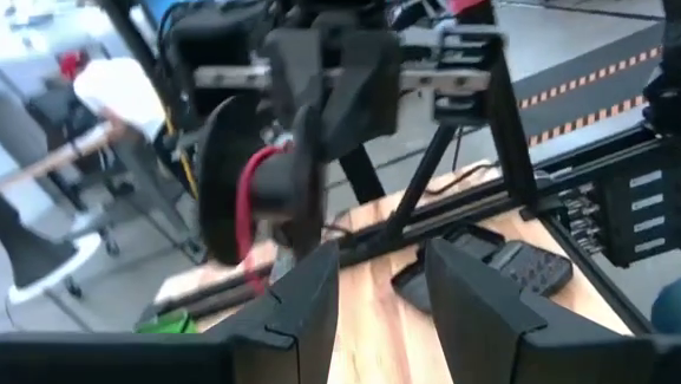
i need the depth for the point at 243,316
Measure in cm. 6.3 centimeters.
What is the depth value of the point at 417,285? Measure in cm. I'd say 53.3 centimeters.
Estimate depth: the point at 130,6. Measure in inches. Estimated at 34.6 inches.
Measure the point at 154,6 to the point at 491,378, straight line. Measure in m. Straight line: 0.916 meters.
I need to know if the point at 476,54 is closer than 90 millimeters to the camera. Nope.
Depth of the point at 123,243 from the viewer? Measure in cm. Depth: 345.2 centimeters.
